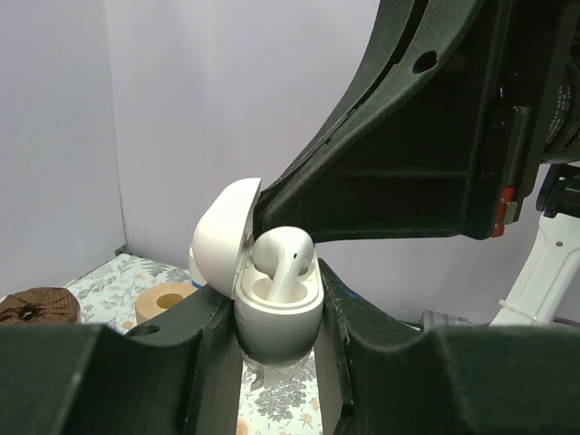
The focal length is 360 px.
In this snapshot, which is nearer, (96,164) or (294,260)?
(294,260)

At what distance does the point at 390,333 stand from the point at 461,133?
3.66 inches

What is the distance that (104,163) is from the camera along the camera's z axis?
81.2 centimetres

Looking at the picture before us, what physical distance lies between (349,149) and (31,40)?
0.723 metres

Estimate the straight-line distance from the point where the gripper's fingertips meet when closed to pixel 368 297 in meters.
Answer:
0.670

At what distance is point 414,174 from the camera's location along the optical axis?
131 mm

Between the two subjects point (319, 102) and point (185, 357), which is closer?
point (185, 357)

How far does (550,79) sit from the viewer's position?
0.121 metres

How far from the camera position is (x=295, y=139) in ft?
2.277

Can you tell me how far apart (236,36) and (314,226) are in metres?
0.645

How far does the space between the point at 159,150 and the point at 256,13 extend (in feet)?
1.169

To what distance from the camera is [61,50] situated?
2.154ft

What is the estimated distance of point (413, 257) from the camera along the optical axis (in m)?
0.712

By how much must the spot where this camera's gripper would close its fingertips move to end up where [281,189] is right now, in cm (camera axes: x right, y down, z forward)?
(0.1, -2.9, -2.7)

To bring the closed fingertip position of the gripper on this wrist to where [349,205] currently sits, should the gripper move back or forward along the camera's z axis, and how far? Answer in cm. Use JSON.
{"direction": "back", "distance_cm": 2.2}

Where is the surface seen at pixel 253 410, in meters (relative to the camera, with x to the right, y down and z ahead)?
(-0.042, 0.269, 0.500)

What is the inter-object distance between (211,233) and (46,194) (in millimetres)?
748

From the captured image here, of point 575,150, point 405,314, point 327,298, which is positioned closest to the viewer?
point 327,298

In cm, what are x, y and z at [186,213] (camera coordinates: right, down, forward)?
(-22.8, -1.7, 83.8)

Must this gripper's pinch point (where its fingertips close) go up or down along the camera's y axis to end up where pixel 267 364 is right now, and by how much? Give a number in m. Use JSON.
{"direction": "down", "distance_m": 0.022}

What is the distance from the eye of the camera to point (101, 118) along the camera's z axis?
2.549 feet

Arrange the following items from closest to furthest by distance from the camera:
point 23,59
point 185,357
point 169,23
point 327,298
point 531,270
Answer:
point 185,357
point 327,298
point 531,270
point 23,59
point 169,23

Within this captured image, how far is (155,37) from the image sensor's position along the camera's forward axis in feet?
2.326

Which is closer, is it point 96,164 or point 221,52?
point 221,52

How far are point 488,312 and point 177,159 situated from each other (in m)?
0.730

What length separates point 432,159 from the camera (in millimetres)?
137

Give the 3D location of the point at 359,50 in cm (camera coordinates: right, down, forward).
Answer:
(13.1, -29.2, 60.5)
